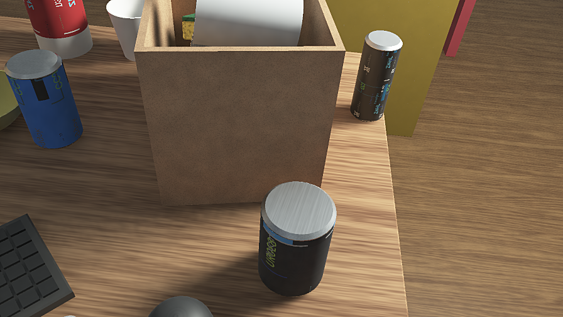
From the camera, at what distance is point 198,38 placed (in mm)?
500

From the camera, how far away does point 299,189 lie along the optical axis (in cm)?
45.7

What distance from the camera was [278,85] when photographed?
1.518 ft

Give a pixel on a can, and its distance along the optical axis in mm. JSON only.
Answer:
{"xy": [44, 97], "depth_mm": 570}

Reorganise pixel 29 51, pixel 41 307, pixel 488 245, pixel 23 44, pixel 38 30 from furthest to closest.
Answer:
pixel 488 245 > pixel 23 44 > pixel 38 30 > pixel 29 51 > pixel 41 307

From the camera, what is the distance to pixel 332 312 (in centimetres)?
48.2

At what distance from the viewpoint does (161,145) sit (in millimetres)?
501

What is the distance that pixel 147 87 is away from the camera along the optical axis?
1.464ft

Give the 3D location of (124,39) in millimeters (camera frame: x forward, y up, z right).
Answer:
(764, 200, -263)

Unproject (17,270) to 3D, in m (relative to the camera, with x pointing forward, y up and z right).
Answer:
(0.475, -0.117, -0.275)

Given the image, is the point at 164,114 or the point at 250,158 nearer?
the point at 164,114

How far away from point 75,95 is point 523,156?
6.571 feet

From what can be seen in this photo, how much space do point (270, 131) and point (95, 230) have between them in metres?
0.240

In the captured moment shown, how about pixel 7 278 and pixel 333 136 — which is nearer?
pixel 7 278

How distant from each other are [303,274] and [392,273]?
124 millimetres

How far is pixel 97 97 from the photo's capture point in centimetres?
72.0

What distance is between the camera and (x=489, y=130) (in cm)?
222.7

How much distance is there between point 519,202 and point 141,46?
73.72 inches
